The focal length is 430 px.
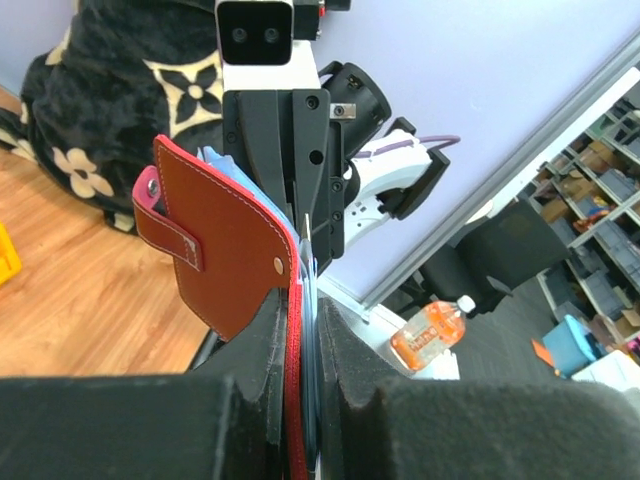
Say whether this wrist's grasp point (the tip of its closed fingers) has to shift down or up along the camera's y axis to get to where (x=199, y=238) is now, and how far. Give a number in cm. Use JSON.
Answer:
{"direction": "up", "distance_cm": 2.1}

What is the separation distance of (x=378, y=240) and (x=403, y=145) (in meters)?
0.448

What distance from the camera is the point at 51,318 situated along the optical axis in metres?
0.558

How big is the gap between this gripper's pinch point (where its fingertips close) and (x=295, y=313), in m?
0.035

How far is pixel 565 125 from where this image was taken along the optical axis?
29.95 inches

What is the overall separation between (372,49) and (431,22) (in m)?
0.103

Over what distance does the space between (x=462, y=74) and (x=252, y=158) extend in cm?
64.4

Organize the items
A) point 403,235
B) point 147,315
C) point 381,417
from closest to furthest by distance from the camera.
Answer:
1. point 381,417
2. point 147,315
3. point 403,235

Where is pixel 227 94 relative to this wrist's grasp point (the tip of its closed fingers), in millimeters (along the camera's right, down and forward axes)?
(-47, -101, 91)

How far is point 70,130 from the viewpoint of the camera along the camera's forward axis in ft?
2.115

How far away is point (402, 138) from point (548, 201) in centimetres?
626.8

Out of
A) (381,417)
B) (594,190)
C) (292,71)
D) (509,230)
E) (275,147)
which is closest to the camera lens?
(381,417)

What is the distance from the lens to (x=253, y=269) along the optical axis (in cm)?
16.1

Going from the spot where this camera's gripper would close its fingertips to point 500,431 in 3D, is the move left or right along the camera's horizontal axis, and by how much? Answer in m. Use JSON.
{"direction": "right", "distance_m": 0.018}

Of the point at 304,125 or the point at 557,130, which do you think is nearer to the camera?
the point at 304,125

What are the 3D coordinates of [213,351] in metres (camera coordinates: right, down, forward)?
(-0.171, 0.178, 0.684)

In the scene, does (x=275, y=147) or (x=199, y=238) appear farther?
(x=275, y=147)

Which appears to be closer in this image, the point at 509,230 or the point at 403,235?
the point at 403,235

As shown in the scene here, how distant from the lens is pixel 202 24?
0.582m

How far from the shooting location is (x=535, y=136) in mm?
780

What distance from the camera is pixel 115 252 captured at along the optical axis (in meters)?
0.696

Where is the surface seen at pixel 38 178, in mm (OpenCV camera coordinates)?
(-473, -103, 707)

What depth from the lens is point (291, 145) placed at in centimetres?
23.5

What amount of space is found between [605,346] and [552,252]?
2048 mm

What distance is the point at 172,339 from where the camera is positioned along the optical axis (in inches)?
25.50

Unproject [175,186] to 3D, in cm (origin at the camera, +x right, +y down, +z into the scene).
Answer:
(-5.7, -2.1, 16.7)

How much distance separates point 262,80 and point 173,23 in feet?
1.350
